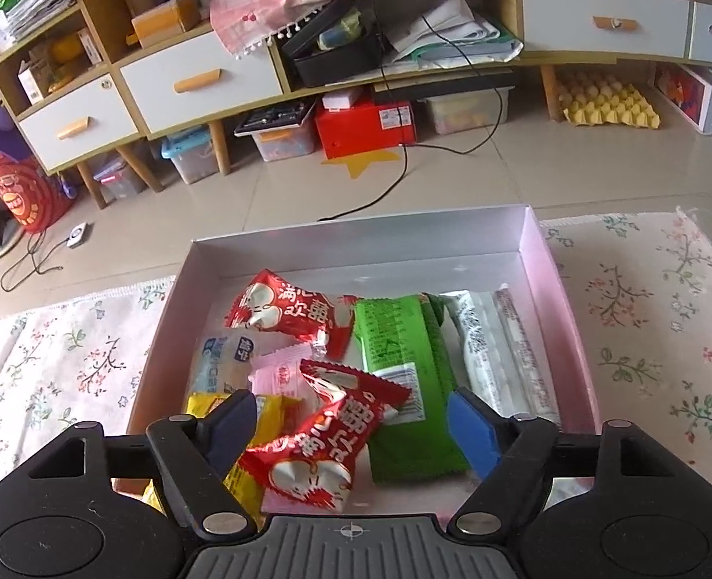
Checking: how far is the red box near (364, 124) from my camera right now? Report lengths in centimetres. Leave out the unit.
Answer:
95.2
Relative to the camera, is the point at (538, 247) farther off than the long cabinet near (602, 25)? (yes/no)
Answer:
no
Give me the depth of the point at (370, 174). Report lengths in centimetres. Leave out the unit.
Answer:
95.2
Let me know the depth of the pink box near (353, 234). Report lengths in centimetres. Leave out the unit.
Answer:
30.2
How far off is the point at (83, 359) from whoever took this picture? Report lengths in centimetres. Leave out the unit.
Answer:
31.5
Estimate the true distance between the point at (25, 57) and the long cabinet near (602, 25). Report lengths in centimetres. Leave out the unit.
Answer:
144.7
